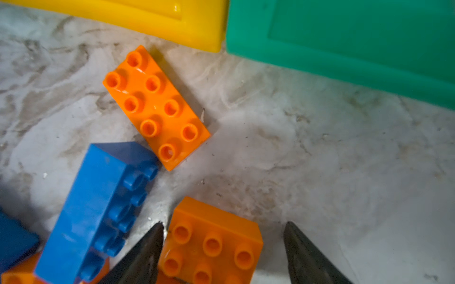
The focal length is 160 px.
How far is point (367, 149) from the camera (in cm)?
9.3
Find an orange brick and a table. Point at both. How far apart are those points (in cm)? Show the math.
Orange brick: pixel (211, 246), depth ≈ 7.8 cm
Table: pixel (320, 147), depth ≈ 9.5 cm
Gap in the image plane ≈ 7.8 cm
Depth gap = 9.5 - 7.8 = 1.7 cm
Straight-line distance = √(gap in the image plane² + depth gap²) = √(7.8² + 1.7²) = 8.0 cm
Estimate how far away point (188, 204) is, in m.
0.09
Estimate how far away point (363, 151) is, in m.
0.09
